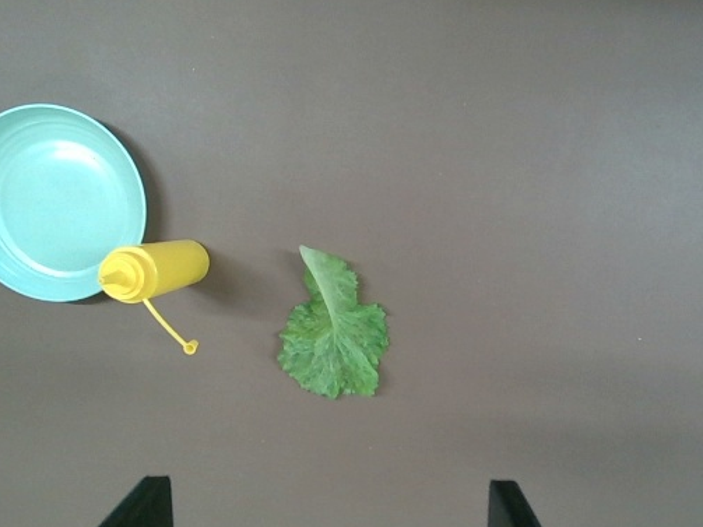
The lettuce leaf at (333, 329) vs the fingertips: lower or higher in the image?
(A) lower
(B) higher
(B)

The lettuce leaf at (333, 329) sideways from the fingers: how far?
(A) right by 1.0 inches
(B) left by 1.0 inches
(B)

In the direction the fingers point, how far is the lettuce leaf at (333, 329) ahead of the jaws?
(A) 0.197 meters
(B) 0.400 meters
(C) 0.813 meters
(B)

